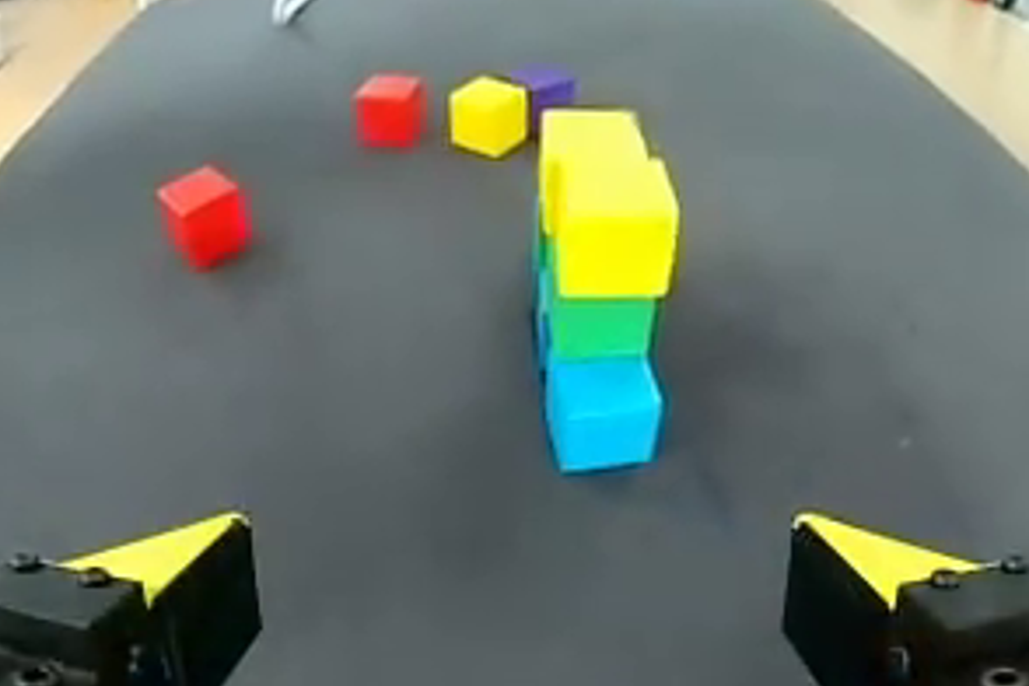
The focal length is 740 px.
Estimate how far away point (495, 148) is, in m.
0.39
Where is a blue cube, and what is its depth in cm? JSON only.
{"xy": [607, 407], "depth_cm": 21.8}
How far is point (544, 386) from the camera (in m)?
0.26
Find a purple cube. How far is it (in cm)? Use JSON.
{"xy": [544, 85], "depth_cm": 39.7}
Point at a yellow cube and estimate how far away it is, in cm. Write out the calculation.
Position in the image: (621, 208)
Edges: (616, 162), (616, 295)
Size in the image = 295 - 162 = 133 px
Actual size ≈ 3.7 cm
Distance = focal length * actual size / size in the image = 740 * 3.7 / 133 = 20.6 cm
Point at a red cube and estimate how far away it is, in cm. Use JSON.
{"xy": [201, 208], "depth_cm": 29.8}
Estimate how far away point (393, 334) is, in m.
0.28
